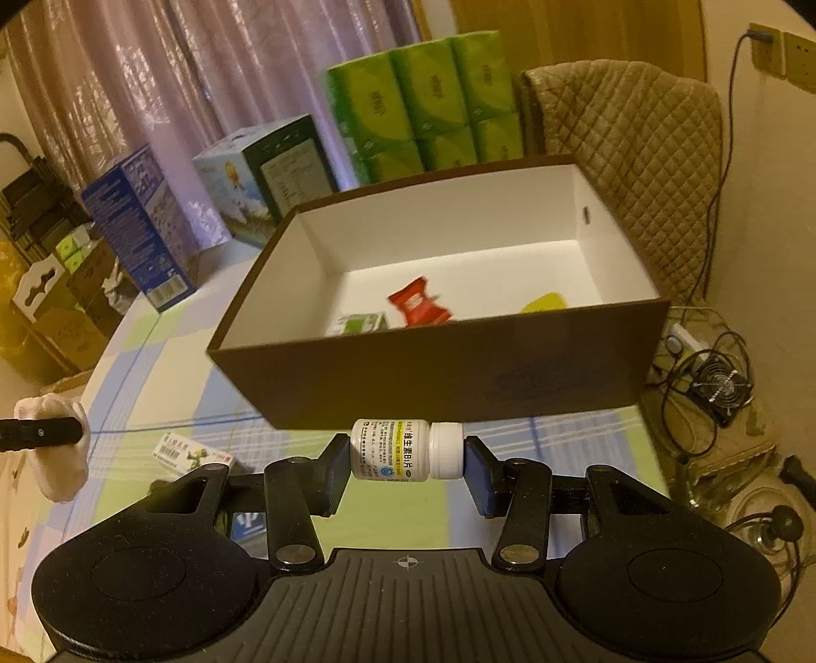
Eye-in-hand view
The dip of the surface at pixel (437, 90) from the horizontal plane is 87°.
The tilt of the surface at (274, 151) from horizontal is 89°.
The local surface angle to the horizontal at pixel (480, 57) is 88°.
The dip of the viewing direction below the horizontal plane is 43°.
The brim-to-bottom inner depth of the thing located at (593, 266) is 115 millimeters.
